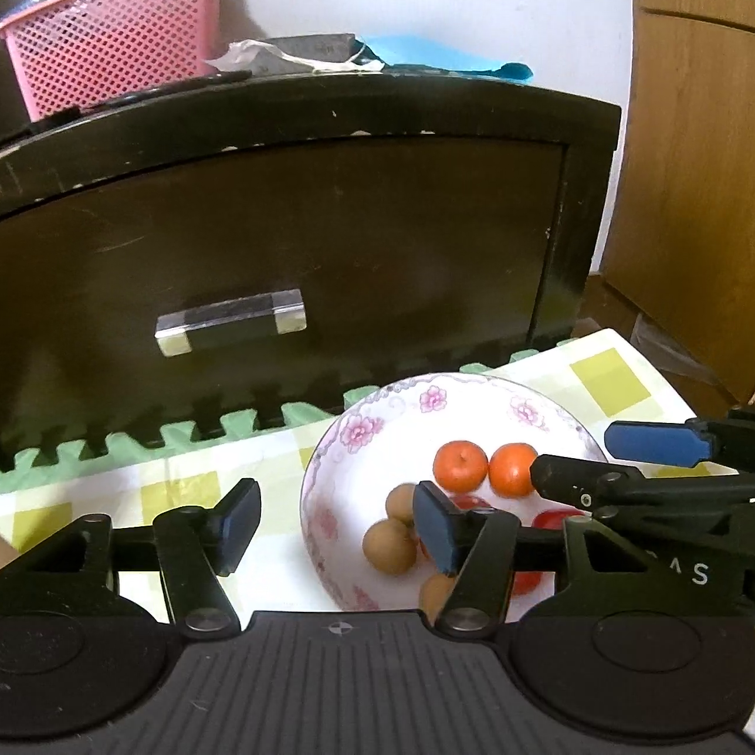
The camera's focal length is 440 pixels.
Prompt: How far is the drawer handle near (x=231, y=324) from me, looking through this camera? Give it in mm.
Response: Approx. 250 mm

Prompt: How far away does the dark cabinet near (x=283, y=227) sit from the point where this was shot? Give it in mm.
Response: Approx. 235 mm

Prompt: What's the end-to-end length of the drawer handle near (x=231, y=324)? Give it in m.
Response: Approx. 0.091 m

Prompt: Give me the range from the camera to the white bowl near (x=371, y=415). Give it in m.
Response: Approx. 0.275 m

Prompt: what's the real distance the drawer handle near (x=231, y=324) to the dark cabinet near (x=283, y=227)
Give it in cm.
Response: Approx. 6.3 cm

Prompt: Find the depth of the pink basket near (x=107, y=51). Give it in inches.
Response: Approx. 11.4 in

